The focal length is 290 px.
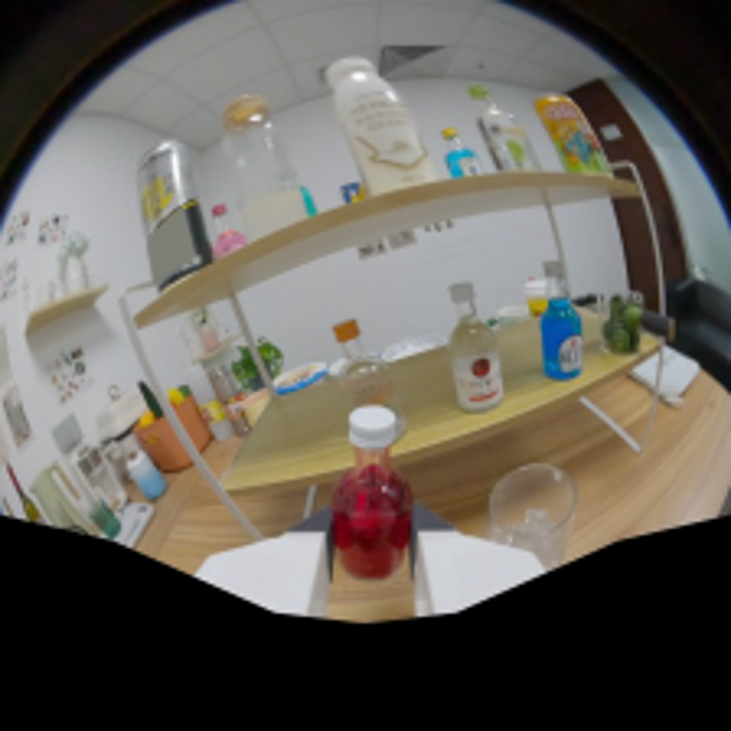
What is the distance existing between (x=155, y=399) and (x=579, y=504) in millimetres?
810

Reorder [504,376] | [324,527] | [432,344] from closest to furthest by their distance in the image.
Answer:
1. [324,527]
2. [504,376]
3. [432,344]

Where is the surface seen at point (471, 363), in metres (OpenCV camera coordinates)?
(0.076, -0.003, 0.195)

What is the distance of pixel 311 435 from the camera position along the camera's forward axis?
0.265m

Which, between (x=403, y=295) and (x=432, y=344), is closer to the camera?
(x=432, y=344)

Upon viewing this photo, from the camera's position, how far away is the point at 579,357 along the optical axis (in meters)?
0.188

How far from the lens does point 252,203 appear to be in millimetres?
157

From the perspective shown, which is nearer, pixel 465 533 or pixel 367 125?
pixel 367 125

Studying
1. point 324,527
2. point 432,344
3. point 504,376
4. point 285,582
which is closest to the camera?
point 285,582

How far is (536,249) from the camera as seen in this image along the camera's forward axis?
1.793 m

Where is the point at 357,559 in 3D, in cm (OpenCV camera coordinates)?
(-0.4, 8.4, 10.5)

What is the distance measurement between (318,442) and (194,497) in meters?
0.438

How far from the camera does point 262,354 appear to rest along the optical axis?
1.371m

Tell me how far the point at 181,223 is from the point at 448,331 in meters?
2.012

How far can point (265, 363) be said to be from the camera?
138.2 centimetres

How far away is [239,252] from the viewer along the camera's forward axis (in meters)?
0.151

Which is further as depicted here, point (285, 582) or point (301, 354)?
point (301, 354)

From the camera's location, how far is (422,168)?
148 mm

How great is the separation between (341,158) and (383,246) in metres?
0.746

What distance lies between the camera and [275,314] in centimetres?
198.0

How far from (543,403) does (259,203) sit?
251 mm

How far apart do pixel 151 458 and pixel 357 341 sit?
76.4cm

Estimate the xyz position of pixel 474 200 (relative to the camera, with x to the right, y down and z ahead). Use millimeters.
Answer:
(81, -125, 175)
